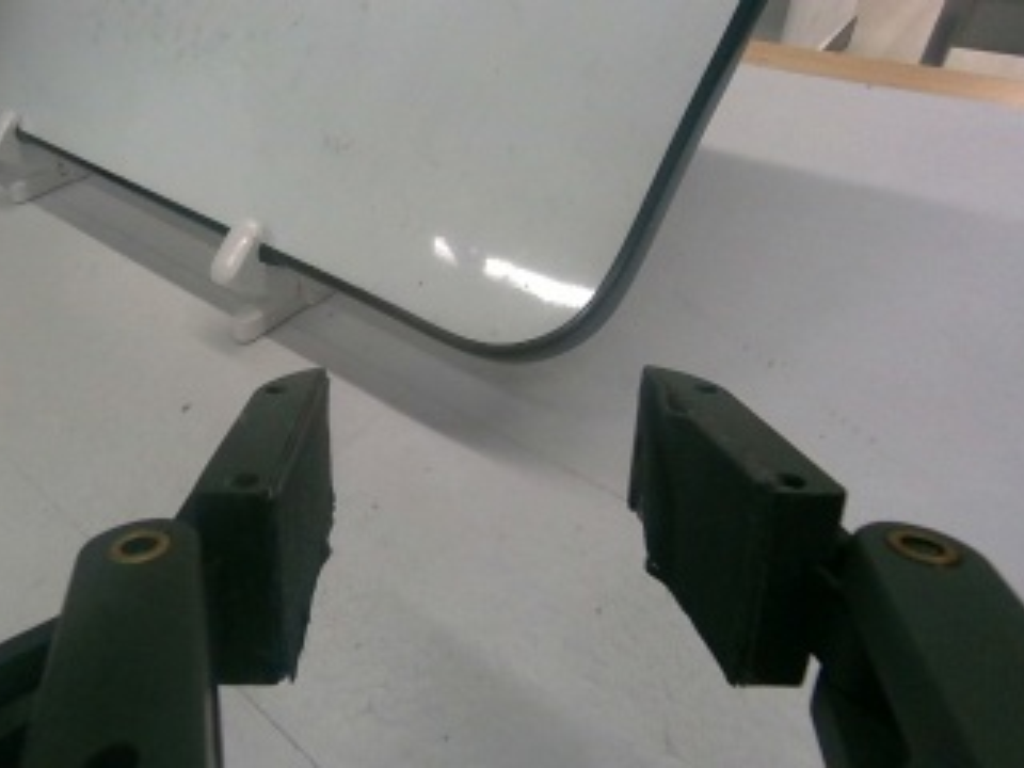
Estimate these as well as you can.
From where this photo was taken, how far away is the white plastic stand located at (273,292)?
22.8 cm.
